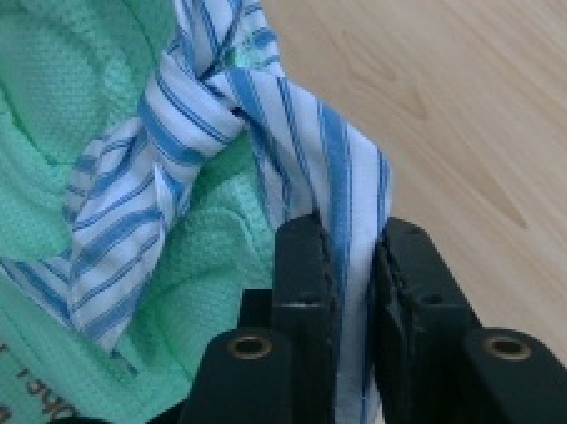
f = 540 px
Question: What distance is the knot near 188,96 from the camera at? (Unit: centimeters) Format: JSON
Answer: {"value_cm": 9.1}

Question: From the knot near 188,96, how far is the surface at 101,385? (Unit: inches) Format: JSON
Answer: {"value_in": 3.5}

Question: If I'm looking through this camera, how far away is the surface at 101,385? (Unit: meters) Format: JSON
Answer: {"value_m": 0.143}

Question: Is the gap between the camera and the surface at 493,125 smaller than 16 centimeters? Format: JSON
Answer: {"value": false}

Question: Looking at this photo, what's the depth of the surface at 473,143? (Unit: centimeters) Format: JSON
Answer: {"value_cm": 26.6}

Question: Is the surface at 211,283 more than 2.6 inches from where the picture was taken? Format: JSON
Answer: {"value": true}

